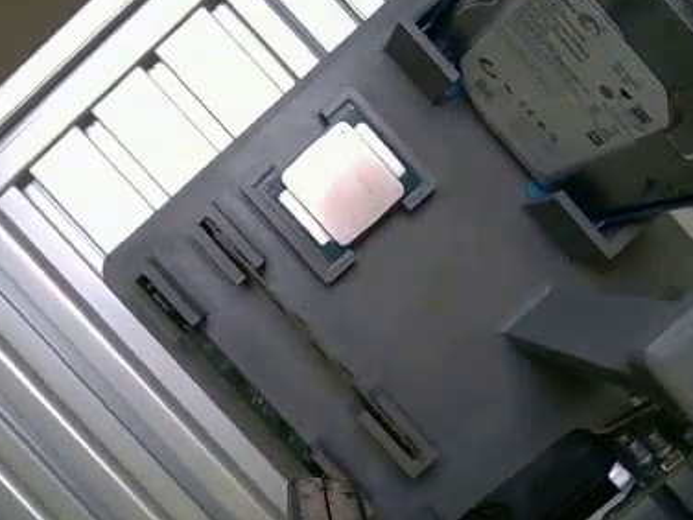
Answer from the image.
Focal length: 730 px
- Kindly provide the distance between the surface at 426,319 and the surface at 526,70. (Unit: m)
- 0.116 m
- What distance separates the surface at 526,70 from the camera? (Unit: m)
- 0.266 m
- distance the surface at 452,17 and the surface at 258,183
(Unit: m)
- 0.102 m
